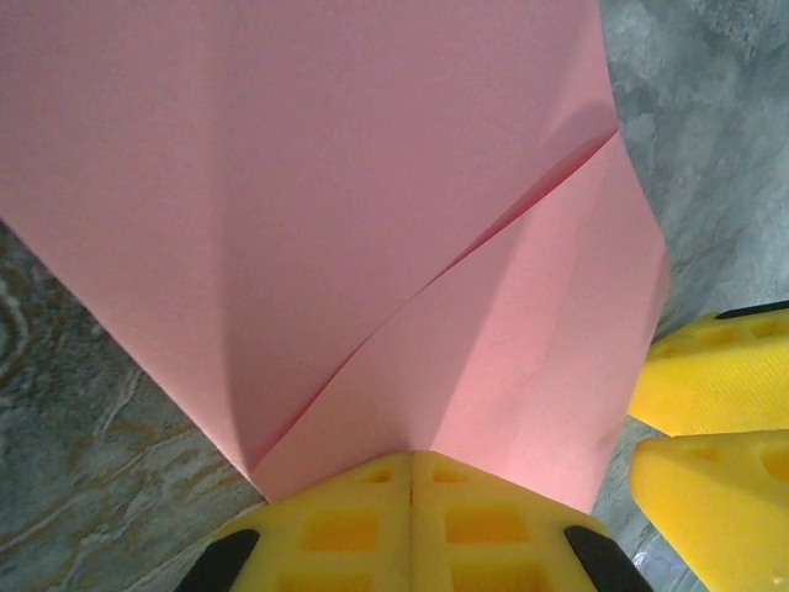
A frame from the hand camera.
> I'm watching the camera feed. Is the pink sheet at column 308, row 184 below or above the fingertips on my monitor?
above
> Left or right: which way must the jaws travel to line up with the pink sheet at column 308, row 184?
left
